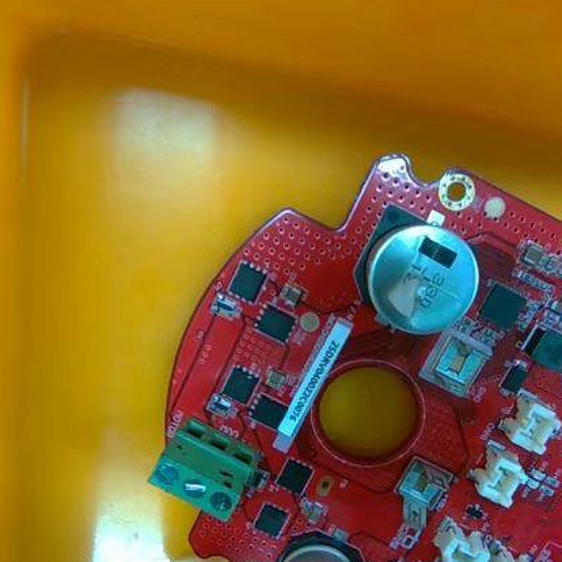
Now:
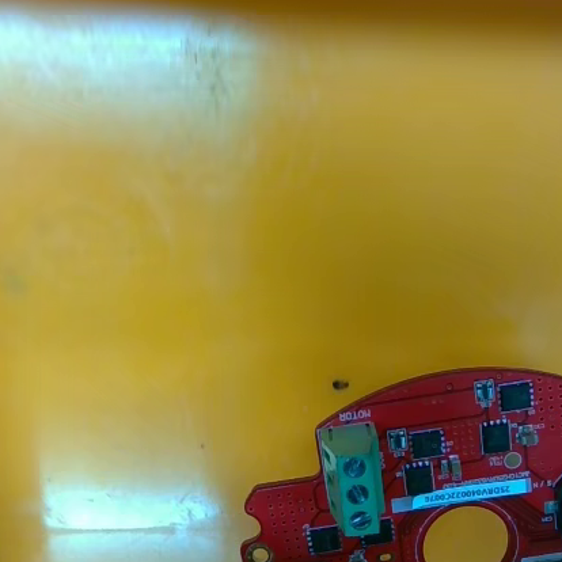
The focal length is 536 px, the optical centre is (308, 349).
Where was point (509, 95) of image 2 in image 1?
out of view
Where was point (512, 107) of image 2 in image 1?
out of view
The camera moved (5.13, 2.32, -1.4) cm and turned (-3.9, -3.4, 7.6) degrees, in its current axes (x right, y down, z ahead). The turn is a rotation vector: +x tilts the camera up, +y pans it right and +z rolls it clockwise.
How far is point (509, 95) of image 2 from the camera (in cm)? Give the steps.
In image 1: out of view, so can't triangulate
Depth ≈ 11.5 cm
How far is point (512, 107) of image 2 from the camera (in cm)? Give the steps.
In image 1: out of view, so can't triangulate
Depth ≈ 11.6 cm
